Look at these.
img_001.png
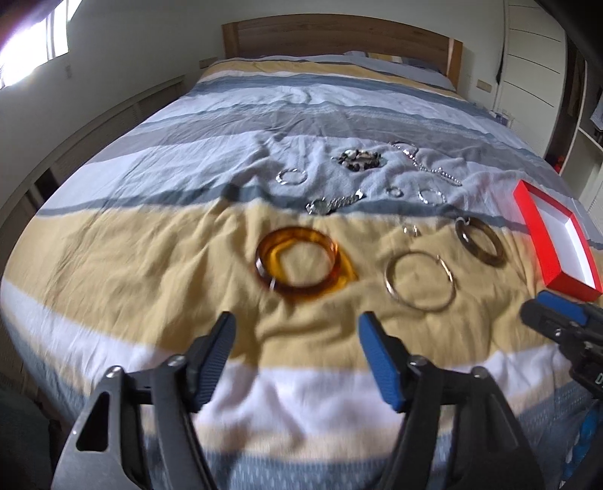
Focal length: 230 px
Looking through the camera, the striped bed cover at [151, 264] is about twenty-one centimetres away.
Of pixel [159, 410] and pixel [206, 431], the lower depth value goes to pixel [159, 410].
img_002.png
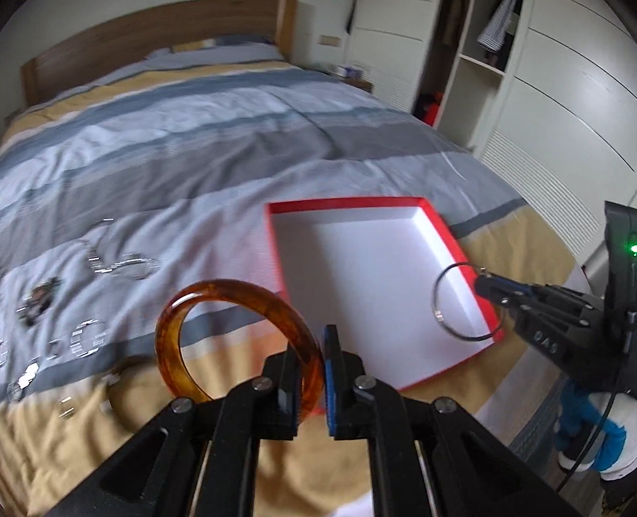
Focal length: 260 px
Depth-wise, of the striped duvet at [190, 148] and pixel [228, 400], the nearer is pixel [228, 400].
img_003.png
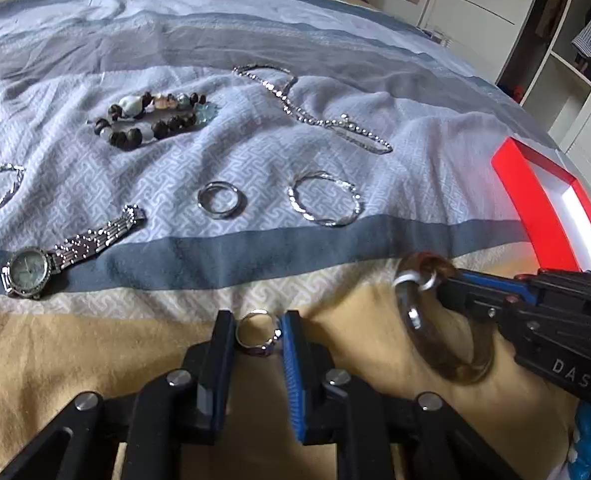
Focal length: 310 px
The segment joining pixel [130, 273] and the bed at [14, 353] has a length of six centimetres.
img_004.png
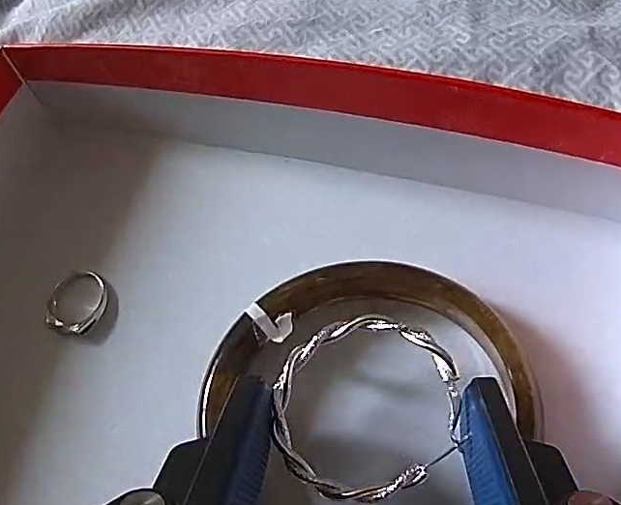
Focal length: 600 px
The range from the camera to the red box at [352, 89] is fourteen centimetres.
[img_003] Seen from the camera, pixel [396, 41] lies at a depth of fifty-six centimetres.
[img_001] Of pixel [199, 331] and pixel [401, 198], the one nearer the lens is pixel [199, 331].
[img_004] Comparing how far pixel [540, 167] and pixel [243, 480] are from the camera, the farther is pixel [540, 167].
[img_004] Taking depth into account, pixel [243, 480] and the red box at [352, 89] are nine centimetres apart.
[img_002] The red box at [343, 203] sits twenty-nine centimetres from the camera.
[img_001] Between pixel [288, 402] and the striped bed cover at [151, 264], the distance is nineteen centimetres.
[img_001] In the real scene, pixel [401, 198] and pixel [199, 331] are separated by twenty-six centimetres, point to point.
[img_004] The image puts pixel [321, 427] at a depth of thirteen centimetres.
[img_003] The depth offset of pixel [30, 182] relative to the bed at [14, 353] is four centimetres.
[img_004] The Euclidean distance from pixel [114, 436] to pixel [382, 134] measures ten centimetres.
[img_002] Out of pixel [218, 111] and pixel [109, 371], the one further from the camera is pixel [218, 111].
